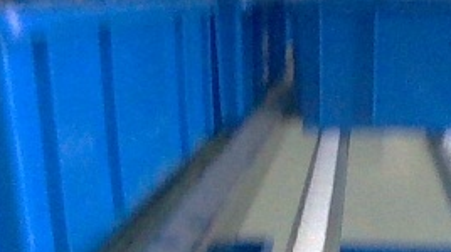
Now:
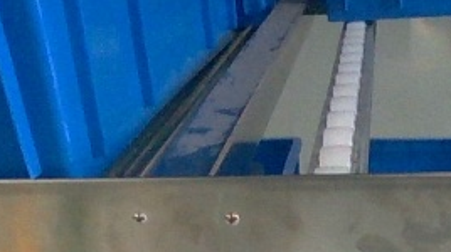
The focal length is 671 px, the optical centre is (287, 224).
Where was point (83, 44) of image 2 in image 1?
[55, 153]
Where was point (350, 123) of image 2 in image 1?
[321, 235]
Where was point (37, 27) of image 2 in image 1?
[10, 136]
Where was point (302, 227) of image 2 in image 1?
out of view
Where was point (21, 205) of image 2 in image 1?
out of view
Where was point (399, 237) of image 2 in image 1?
out of view
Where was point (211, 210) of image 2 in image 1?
out of view
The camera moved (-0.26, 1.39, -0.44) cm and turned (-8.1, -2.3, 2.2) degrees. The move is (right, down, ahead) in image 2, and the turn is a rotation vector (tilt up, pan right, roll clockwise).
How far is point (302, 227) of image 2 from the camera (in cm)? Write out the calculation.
Same point in image 1: out of view, so can't triangulate
Depth by eye ≈ 38.6 cm
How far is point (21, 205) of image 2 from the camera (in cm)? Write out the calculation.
Same point in image 1: out of view, so can't triangulate
Depth by eye ≈ 40.5 cm
